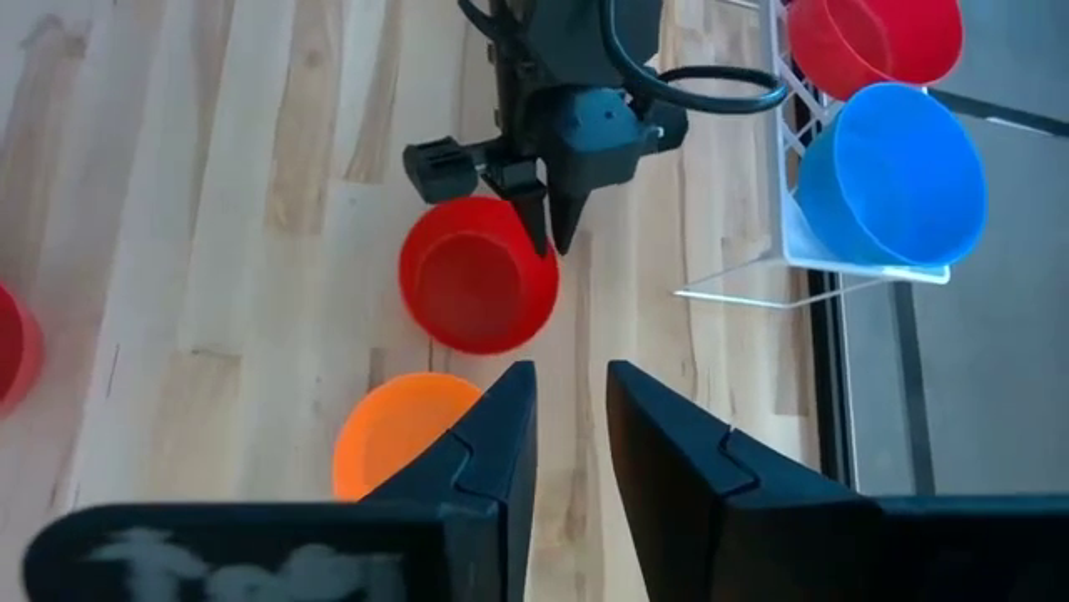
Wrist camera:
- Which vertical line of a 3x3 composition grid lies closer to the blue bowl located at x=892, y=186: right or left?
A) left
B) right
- B) right
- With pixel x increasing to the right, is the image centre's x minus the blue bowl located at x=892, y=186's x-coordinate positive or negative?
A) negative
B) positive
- A) negative
